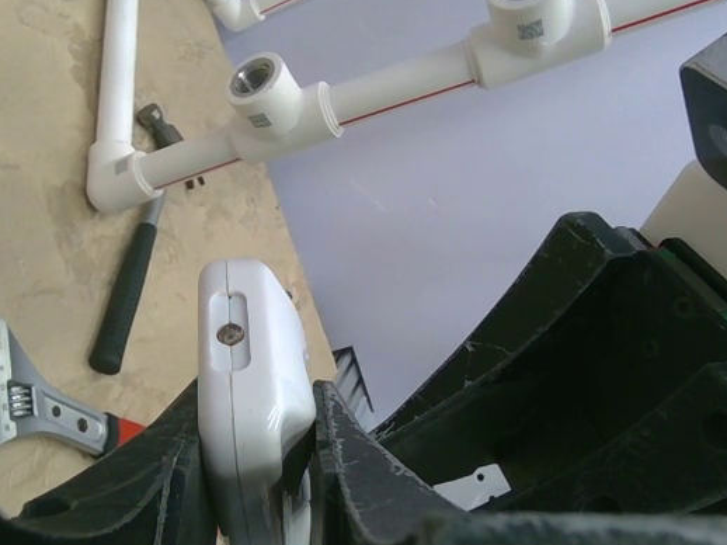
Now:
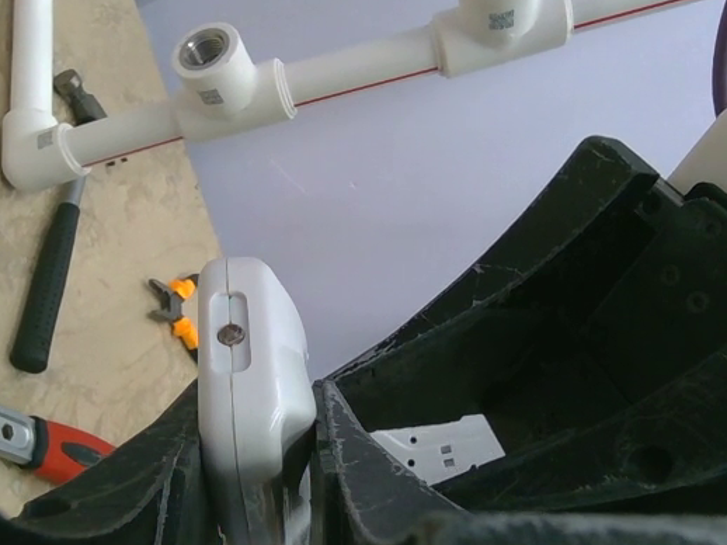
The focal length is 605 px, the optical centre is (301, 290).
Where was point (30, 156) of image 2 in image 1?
[109, 181]
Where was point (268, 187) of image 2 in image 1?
[347, 206]
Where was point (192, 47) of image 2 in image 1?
[243, 76]
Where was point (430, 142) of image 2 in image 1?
[508, 155]
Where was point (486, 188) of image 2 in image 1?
[569, 200]
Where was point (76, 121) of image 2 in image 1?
[154, 149]
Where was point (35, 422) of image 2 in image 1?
[108, 418]
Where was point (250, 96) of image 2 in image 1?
[296, 117]
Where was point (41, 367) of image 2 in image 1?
[115, 369]
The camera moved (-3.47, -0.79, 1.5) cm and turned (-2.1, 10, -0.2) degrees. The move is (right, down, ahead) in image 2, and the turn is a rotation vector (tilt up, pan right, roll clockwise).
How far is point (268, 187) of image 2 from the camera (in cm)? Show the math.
In image 1: (347, 206)
Lens distortion: small
Corrected for the turn = (347, 206) rotated by (2.1, -10, 0.2) degrees = (241, 183)
Parallax in x = 241 - 268 = -27 px
Pixels from centre = 241 - 301 = -60 px
Depth = (focal length * move right - pixels from centre * move ahead) / parallax = (605 * (-3.47) - (-60) * 1.5) / (-27) = (-2099.35 - (-90)) / (-27) = -2009.35 / (-27) = 74.4 cm
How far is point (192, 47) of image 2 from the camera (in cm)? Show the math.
In image 1: (243, 76)
Lens distortion: small
Corrected for the turn = (243, 76) rotated by (2.1, -10, 0.2) degrees = (133, 43)
Parallax in x = 133 - 192 = -59 px
Pixels from centre = 133 - 301 = -168 px
Depth = (focal length * move right - pixels from centre * move ahead) / parallax = (605 * (-3.47) - (-168) * 1.5) / (-59) = (-2099.35 - (-252)) / (-59) = -1847.35 / (-59) = 31.3 cm
